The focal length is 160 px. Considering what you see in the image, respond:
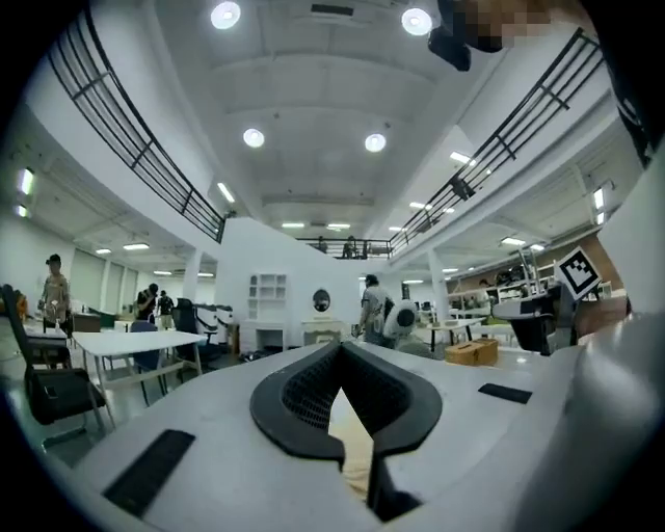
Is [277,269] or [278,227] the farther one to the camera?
[278,227]

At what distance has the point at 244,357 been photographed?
2.460 m

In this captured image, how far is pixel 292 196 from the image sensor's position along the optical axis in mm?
6511

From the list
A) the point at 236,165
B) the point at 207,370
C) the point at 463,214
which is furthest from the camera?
the point at 236,165

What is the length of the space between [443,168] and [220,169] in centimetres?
729.2

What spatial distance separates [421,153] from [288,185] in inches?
194.94

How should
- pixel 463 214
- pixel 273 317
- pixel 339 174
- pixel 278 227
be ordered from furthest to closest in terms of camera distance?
pixel 278 227, pixel 339 174, pixel 273 317, pixel 463 214

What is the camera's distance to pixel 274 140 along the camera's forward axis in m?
3.933

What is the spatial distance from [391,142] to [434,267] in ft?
13.267

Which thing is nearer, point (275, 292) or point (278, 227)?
point (275, 292)

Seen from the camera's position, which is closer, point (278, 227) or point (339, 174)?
point (339, 174)

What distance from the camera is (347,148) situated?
4406 mm

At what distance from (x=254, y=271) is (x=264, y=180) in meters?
3.969

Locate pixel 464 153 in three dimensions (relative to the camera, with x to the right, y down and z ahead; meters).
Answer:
(4.183, -3.674, 3.664)

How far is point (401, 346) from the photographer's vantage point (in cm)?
96.6

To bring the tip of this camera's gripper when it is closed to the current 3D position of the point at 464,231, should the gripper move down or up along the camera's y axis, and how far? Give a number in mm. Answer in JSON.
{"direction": "up", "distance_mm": 738}

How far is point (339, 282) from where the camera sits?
4.210 meters

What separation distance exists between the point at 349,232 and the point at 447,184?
21.436ft

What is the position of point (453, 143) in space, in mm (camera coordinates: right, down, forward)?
(3559, -3725, 3459)

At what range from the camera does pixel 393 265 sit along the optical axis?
228.08 inches

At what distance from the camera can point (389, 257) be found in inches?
251.71

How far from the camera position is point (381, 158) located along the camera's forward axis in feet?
15.460

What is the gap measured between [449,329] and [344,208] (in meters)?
6.890

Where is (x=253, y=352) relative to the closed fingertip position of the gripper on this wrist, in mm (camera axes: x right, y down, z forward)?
(-1747, 1760, 2630)

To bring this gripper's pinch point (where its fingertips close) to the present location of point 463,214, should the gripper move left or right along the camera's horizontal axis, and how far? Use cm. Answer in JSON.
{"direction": "right", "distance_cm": 251.2}

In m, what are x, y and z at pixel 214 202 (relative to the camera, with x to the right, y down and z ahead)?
(-4.777, -2.419, 4.930)

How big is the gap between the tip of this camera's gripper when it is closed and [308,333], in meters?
3.716
